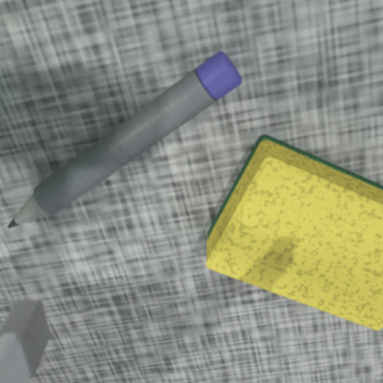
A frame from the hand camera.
The marker at (132, 137), relative to the gripper: left side or right side?
=> Left.
How far must I translate sideways so my jaws align with the sponge at (323, 234), in inches?
=> Right: 1.9 in.
How far should the end effector advance along its axis to be level with the sponge at (323, 234), in inches?
=> 2.9 in.
Along the gripper's pointing direction, how far is the fingertip plane from the marker at (132, 137), in inches?
=> 3.5 in.
